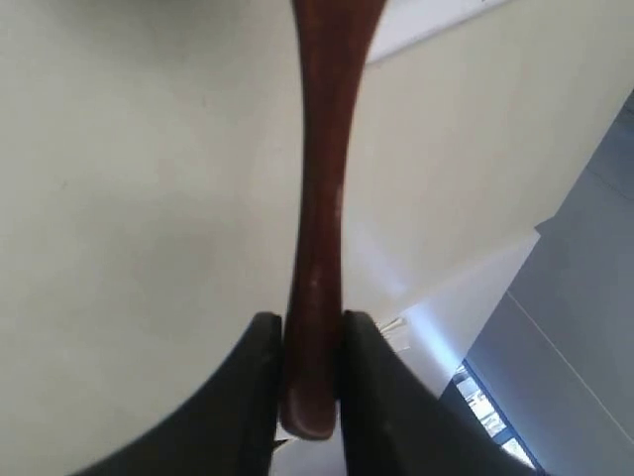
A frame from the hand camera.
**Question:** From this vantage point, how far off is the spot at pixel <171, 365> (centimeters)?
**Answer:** 40.1 centimeters.

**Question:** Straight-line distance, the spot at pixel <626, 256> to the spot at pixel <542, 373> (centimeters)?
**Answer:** 52.2 centimeters.

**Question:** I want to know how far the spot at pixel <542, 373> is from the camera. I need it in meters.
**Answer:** 1.350 meters.

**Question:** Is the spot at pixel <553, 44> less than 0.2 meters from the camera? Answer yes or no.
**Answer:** No.

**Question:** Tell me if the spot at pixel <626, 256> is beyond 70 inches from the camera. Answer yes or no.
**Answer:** No.

